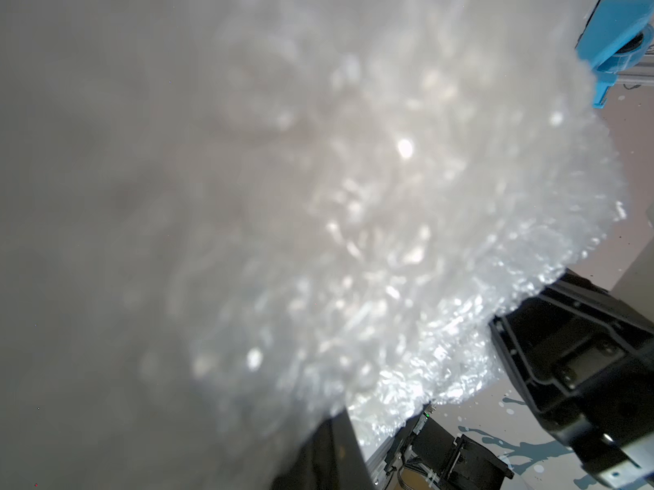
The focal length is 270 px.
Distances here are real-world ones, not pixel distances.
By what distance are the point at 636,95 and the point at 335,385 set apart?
923 millimetres

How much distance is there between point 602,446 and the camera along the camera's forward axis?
4.76 inches

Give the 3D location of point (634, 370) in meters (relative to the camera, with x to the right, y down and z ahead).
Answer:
(0.125, 0.048, 0.117)

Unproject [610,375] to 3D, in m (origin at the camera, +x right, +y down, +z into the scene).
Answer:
(0.118, 0.051, 0.119)

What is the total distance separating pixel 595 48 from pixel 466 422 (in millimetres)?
801

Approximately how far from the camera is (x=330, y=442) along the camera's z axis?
0.07m

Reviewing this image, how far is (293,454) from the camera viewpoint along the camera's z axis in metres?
0.07

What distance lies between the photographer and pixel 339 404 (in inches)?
3.20

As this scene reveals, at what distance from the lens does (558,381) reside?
0.12m

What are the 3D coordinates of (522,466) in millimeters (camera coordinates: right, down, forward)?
(467, 499, 682)

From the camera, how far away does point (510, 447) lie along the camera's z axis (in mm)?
699

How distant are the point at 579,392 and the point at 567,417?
0.01 meters

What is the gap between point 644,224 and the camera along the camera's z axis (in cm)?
59.4

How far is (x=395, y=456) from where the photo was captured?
0.43m

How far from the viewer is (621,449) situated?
0.12 m
